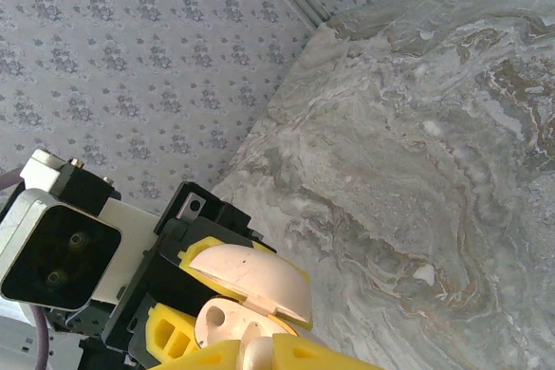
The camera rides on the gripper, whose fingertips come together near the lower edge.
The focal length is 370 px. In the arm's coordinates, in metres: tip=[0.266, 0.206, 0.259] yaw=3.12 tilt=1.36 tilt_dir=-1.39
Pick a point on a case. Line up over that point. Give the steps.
Case: pixel (232, 323)
Going straight down, the gripper lands: below the image
Gap right in the image ≈ -0.030 m
Gap up in the image ≈ 0.028 m
Image right, in the arm's axes = (cos(yaw), sin(yaw)) = (cos(3.12), sin(3.12)) = (-1.000, 0.022)
Image up, in the arm's axes = (-sin(yaw), cos(yaw)) = (-0.022, -1.000)
Move = gap right × image right + gap up × image up = -0.030 × (-1.000, 0.022) + 0.028 × (-0.022, -1.000) = (0.029, -0.029) m
Target = tip + move = (0.266, 0.206) + (0.029, -0.029) = (0.295, 0.177) m
Distance to move = √(0.029² + (-0.029)²) = 0.041 m
Lined up before the move (within 0.02 m)? 0.041 ≥ 0.02, so no
